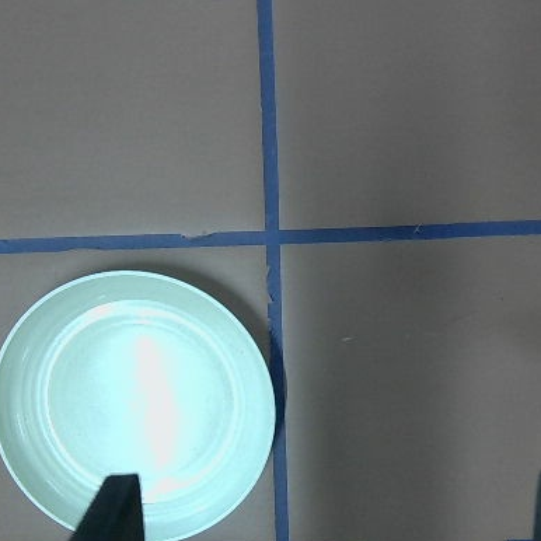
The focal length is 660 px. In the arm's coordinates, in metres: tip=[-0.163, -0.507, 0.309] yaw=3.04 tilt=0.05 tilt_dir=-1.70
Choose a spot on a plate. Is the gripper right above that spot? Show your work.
Plate: at (128, 373)
Spot straight below the gripper: (316, 320)
Error right in the image: about -0.134 m
Error up in the image: about -0.036 m
Image right, in the arm's axes = (cos(yaw), sin(yaw)) = (cos(3.04), sin(3.04)) = (-0.995, 0.101)
Image up, in the arm's axes = (-sin(yaw), cos(yaw)) = (-0.101, -0.995)
Move = error right * image right + error up * image up = -0.134 * (-0.995, 0.101) + (-0.036) * (-0.101, -0.995) = (0.137, 0.022) m
Goal = tip + move = (-0.163, -0.507) + (0.137, 0.022) = (-0.026, -0.485) m
Length of the move = sqrt(0.137^2 + 0.022^2) = 0.139 m
Lined up (within 0.02 m)? 0.139 >= 0.02, so no
